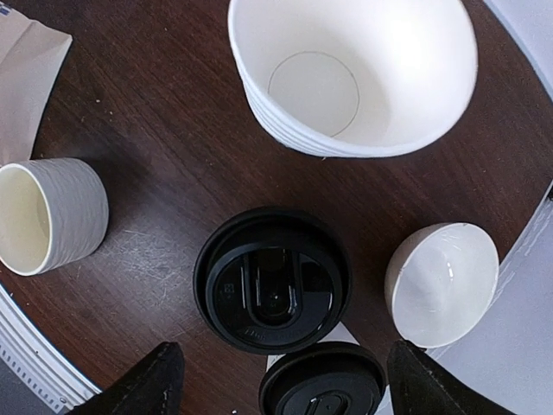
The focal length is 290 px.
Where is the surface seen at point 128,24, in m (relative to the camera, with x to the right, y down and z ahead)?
(-0.156, -0.185, 0.232)

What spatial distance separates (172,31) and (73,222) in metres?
0.20

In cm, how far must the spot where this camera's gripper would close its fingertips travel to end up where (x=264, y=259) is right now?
5.6

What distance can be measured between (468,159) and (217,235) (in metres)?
0.27

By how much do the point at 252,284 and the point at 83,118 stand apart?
24.4cm

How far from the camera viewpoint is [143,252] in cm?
25.8

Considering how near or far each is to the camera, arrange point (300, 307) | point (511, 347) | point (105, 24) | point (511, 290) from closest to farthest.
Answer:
point (300, 307)
point (105, 24)
point (511, 347)
point (511, 290)

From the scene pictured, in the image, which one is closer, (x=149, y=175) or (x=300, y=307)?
(x=300, y=307)

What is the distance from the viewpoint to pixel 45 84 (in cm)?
22.9

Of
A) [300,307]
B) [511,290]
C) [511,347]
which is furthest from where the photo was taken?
[511,290]

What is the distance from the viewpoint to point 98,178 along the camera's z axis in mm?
242

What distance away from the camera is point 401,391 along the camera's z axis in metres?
0.08

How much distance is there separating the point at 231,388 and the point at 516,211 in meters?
0.40

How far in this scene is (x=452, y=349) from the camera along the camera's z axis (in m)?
0.31

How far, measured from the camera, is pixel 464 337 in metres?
0.31

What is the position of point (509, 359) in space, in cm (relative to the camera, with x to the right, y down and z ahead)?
(27.6, 18.5, 24.4)

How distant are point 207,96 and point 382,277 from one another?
0.24 meters

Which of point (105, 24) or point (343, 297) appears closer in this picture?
point (343, 297)

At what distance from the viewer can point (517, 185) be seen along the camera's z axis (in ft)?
0.92

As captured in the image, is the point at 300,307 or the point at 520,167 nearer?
the point at 300,307

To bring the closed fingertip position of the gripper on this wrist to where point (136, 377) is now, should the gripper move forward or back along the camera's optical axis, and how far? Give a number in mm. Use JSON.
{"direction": "back", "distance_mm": 26}

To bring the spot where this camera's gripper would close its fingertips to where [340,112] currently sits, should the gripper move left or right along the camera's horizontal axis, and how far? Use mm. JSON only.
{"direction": "right", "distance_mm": 37}

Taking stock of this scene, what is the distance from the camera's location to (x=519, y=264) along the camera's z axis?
31.6 centimetres

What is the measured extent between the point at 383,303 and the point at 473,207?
0.15 meters

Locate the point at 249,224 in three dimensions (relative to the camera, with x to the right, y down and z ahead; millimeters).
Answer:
(-16, 10, 150)

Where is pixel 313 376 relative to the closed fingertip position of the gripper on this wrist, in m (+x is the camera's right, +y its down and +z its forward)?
(0.017, 0.046, 0.060)

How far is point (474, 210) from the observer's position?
0.28 m
